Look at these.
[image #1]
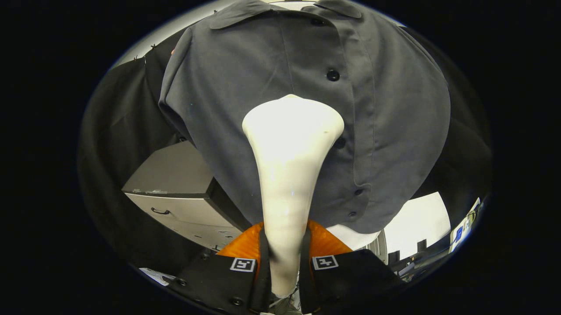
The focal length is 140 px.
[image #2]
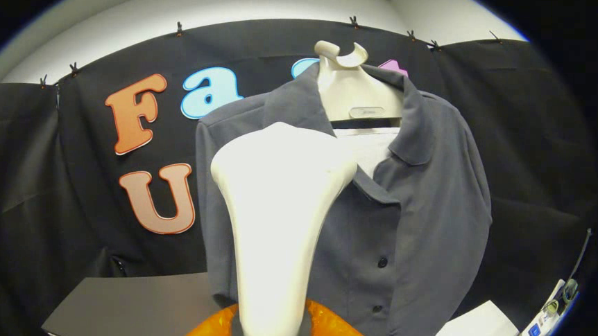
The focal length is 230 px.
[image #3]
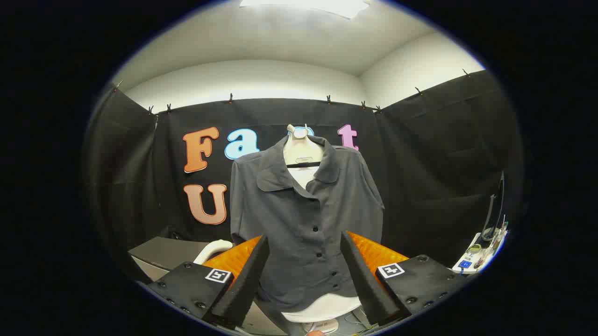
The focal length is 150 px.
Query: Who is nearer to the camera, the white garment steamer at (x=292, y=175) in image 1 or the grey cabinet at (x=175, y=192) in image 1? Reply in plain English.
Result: The white garment steamer is nearer the lens.
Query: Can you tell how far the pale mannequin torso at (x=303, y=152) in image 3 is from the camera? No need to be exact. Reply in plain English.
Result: The pale mannequin torso at (x=303, y=152) in image 3 sits about 0.46 m away.
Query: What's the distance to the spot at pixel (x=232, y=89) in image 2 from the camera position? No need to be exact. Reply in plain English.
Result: Its depth is about 0.87 m.
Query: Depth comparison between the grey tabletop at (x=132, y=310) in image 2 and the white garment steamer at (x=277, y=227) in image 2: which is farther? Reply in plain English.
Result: The grey tabletop sits farther back.
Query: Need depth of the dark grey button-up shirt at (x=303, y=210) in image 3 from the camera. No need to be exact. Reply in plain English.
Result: The dark grey button-up shirt at (x=303, y=210) in image 3 sits about 0.41 m away.
